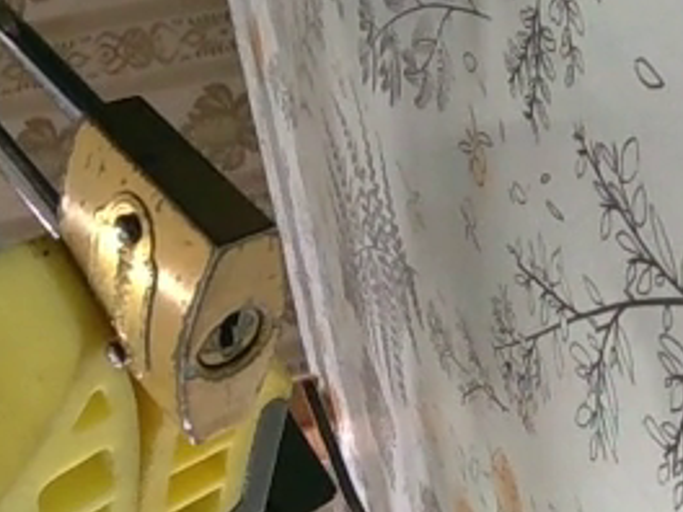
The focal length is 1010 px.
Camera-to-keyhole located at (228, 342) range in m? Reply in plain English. 0.110 m.
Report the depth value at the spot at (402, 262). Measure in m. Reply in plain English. About 0.255 m.
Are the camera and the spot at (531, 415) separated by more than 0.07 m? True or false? true
